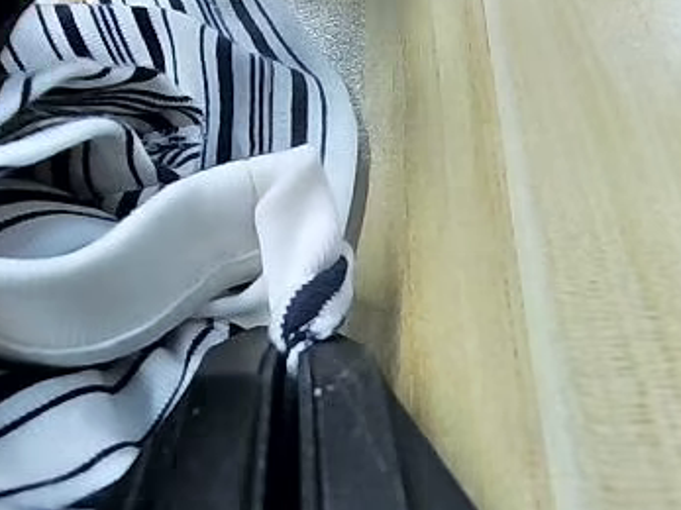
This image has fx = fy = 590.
How far is point (199,448) to the shirt at (299,250), in cm? Digits only.

3.6

Where along the depth axis is point (263,228), counting from the camera, in cm? Digits only.

9.3

What's the camera depth reading for the shirt at (299,250), in cm? Digits only.

8.9

What's the distance to point (464,350) from the camera position, in cm? Digits only.

10.0

Between point (401,120) and point (199,448), which is at greater depth?

point (401,120)

Tell me how far into the scene point (67,136) sits, measured from the camera. In cm, please. Digits only.

9.3

Estimate the distance between the camera and point (364,234). In cm, please. Digits only.

12.3

